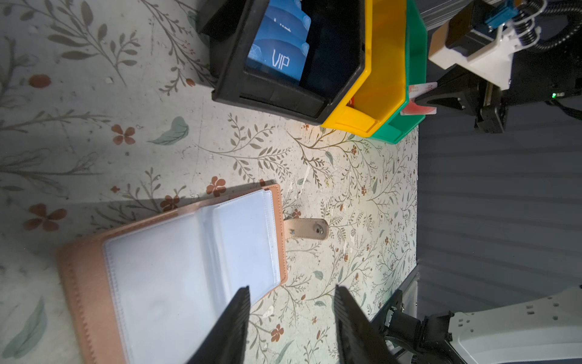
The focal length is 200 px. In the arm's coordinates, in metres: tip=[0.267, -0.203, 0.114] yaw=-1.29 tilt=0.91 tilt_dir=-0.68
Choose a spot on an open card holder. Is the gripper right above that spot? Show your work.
Open card holder: at (176, 268)
Going straight down, the gripper lands at: (204, 251)
Gap right in the image: about -0.019 m
Gap up in the image: about -0.007 m
Image right, in the arm's axes = (cos(yaw), sin(yaw)) = (cos(-1.29), sin(-1.29)) = (0.277, -0.961)
Image up, in the arm's axes = (-sin(yaw), cos(yaw)) = (0.961, 0.277)
Move = gap right * image right + gap up * image up = -0.019 * (0.277, -0.961) + (-0.007) * (0.961, 0.277) = (-0.012, 0.016) m
Goal = tip + move = (0.267, -0.203) + (-0.012, 0.016) = (0.255, -0.187) m
Distance to move = sqrt((-0.012)^2 + 0.016^2) = 0.02000 m
Lined up (within 0.02 m)? 0.02000 >= 0.02, so no
